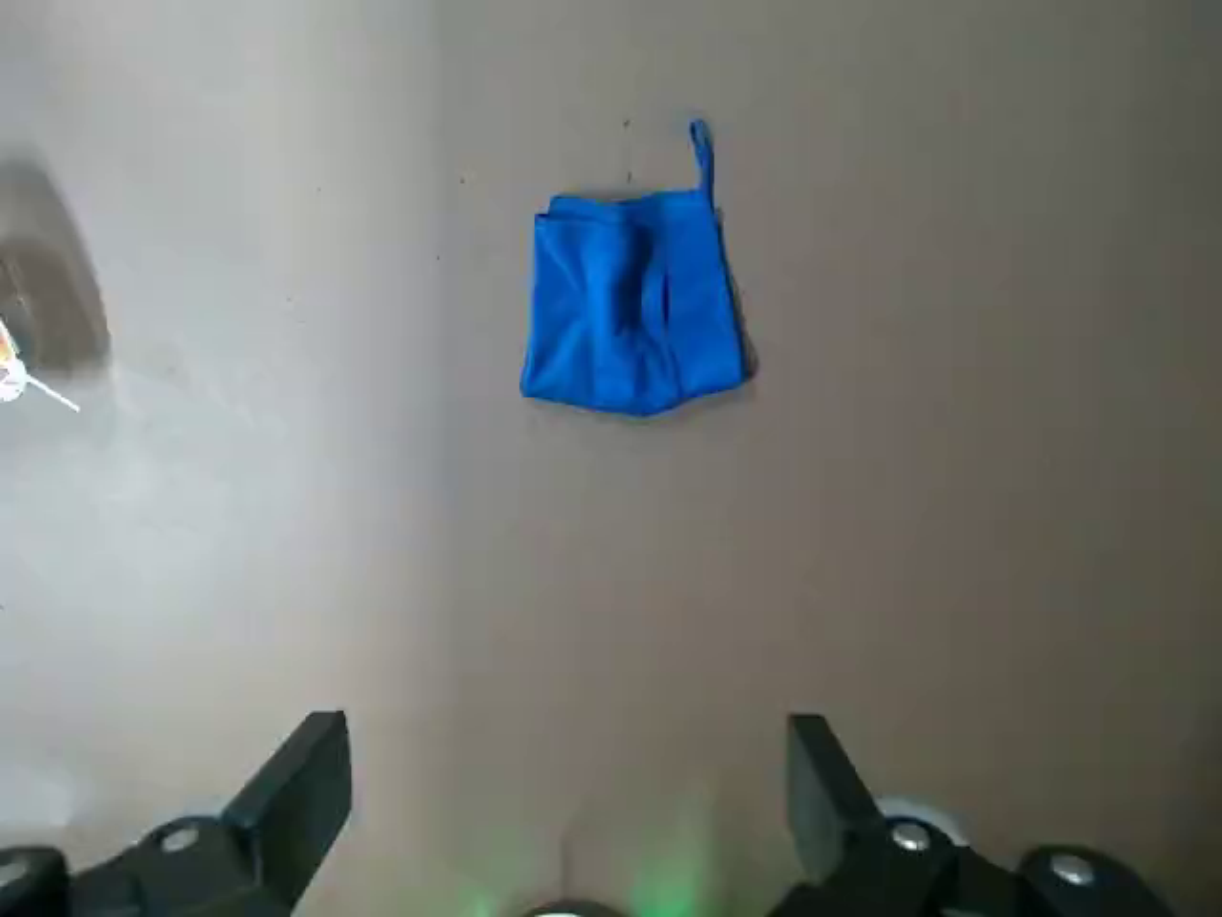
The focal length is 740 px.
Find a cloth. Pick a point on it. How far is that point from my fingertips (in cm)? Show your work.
Where the fingertips would meet: pixel (572, 721), depth ≈ 15.6 cm
Cloth: pixel (634, 323), depth ≈ 53.1 cm
Forward = object depth − fingertip depth = 53.1 − 15.6 = 37.5 cm
Right of the fingertips ≈ 2.4 cm
Down from the fingertips ≈ -15.4 cm
Straight-line distance = √(forward² + right² + down²) = √(37.5² + 2.4² + (-15.4)²) = 40.6 cm
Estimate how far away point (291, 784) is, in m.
0.113
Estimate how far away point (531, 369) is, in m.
0.538
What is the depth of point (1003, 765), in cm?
64.0
